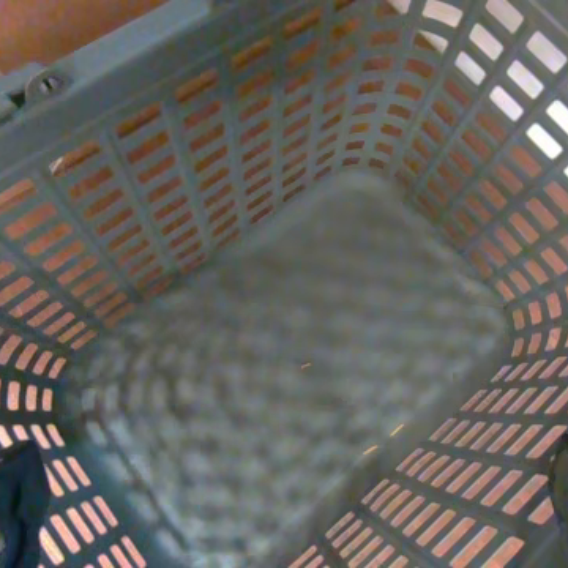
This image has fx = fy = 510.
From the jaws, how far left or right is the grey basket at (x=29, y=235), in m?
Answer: 0.145 meters left
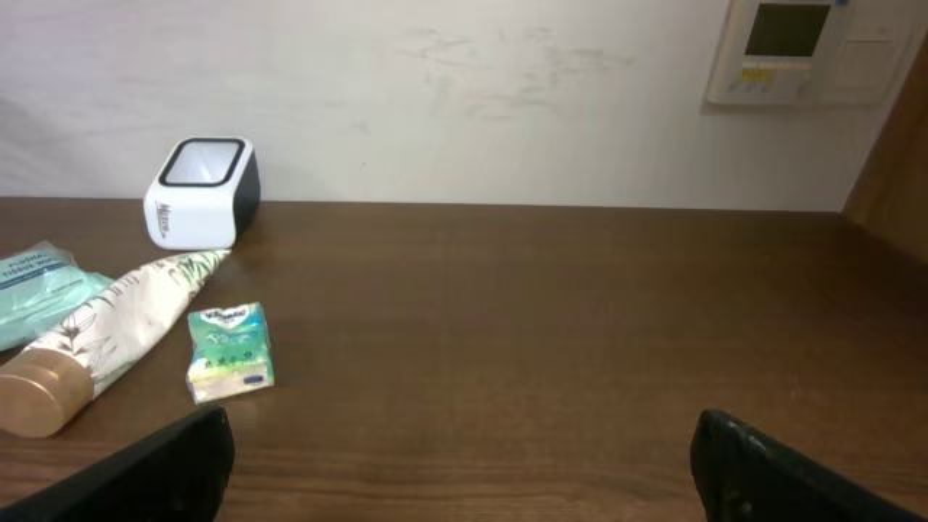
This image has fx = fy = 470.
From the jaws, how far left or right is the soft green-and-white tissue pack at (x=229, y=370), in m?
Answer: 0.155 meters left
